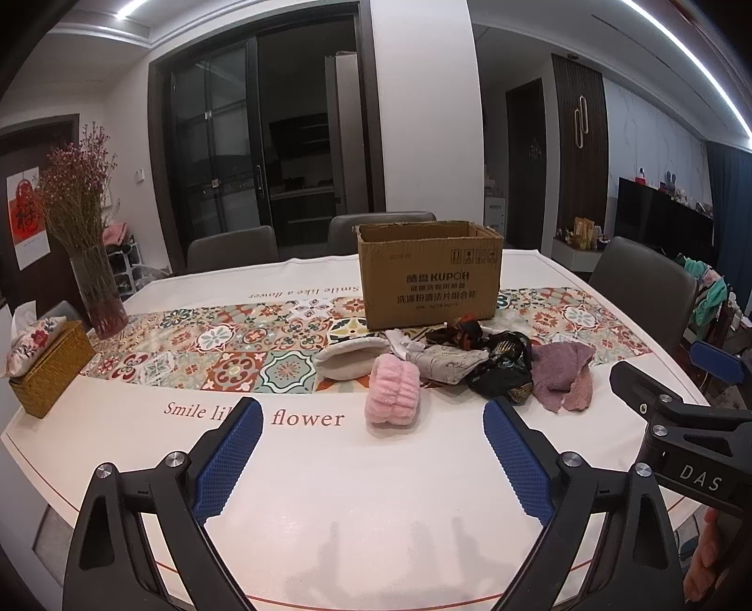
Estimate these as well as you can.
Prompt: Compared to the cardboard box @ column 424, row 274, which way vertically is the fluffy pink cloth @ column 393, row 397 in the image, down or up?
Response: down

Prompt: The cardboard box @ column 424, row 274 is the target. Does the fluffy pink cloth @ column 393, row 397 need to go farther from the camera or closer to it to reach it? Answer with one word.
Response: farther

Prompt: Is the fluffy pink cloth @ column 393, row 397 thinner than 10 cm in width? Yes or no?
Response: yes

